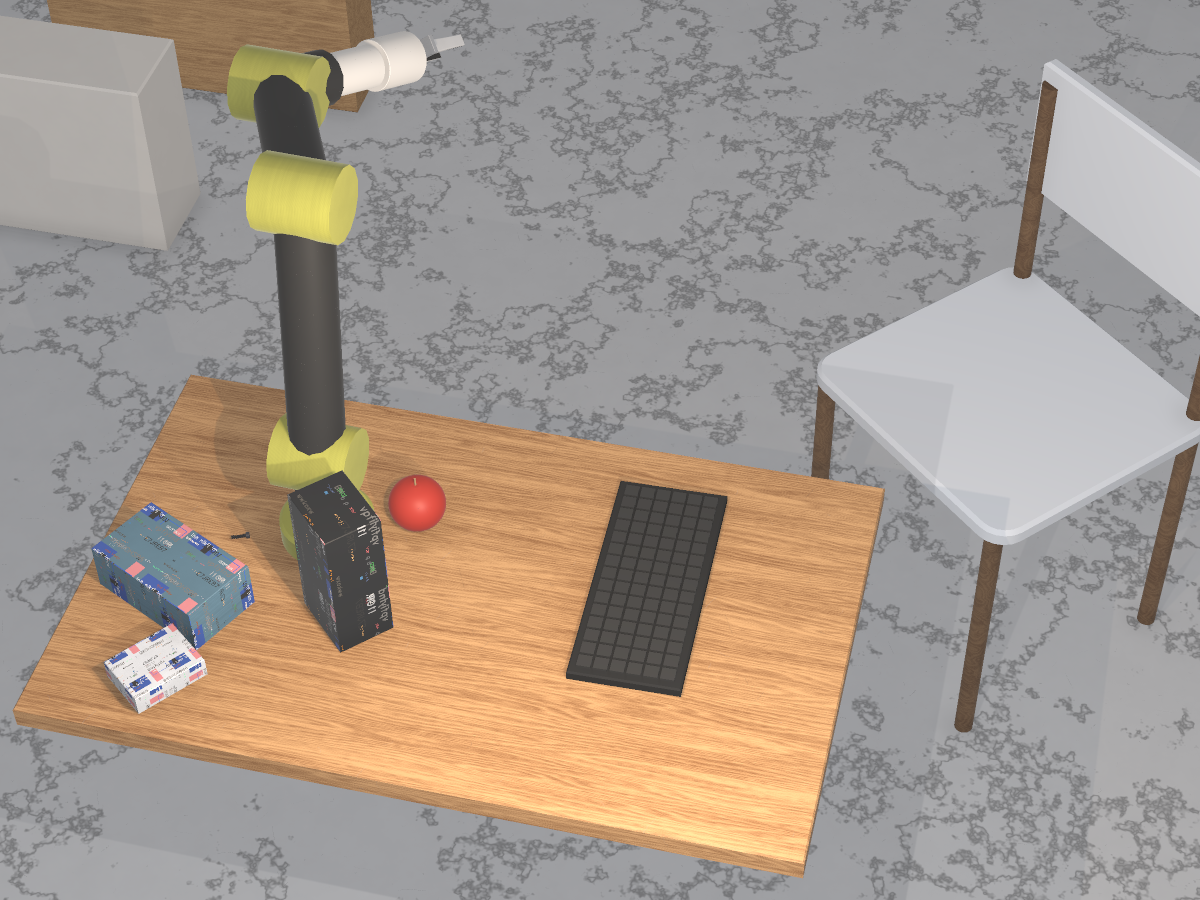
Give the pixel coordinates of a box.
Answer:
[155,668]

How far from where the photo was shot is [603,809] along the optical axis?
2429mm

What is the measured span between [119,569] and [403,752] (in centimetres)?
39.9

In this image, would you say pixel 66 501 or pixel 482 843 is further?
pixel 66 501

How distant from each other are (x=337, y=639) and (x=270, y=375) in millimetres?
1587

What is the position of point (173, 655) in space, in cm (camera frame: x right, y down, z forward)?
(-47.5, 22.9, 255.0)

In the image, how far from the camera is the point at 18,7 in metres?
4.898

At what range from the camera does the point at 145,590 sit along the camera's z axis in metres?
2.583

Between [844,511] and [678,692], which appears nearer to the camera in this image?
[678,692]

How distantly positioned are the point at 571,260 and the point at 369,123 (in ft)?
1.936

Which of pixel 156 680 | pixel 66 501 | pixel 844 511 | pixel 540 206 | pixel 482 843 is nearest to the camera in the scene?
pixel 156 680

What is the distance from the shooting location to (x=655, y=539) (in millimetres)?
2675

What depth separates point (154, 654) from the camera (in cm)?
255.1

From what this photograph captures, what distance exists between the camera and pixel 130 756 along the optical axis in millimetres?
3504

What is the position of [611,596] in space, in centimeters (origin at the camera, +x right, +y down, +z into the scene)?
(1.3, 16.7, 261.9)

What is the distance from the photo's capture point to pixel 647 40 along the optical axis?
15.703 feet

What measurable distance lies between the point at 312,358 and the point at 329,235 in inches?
6.82

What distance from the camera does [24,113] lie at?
416.5 centimetres
